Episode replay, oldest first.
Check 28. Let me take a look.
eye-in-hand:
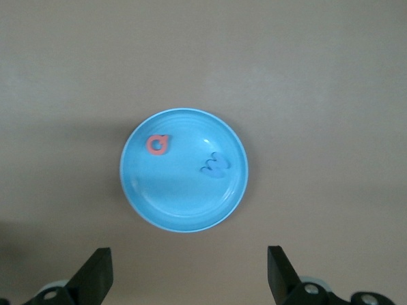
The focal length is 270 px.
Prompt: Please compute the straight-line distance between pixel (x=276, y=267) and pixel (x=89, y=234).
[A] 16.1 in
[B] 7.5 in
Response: [A]

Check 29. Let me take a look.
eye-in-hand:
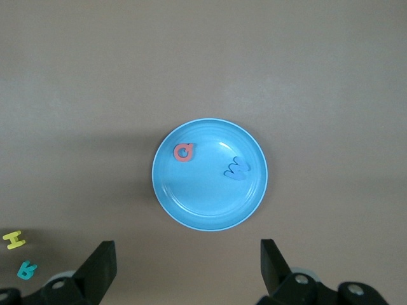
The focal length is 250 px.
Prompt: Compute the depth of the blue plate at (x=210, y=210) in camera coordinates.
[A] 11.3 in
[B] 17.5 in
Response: [B]

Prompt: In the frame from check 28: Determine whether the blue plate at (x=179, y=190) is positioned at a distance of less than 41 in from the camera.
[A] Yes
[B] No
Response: [A]

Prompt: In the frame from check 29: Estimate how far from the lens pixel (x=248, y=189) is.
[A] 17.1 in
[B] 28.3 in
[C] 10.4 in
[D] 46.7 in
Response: [A]

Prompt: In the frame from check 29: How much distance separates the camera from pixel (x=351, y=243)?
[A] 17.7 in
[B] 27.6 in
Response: [A]

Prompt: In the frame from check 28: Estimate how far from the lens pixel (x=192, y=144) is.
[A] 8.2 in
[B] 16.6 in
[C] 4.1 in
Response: [B]

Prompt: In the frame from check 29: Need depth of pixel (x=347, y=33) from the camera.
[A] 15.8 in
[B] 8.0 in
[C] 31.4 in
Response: [A]

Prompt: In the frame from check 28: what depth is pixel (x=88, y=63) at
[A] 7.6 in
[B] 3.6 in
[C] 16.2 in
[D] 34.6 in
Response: [C]

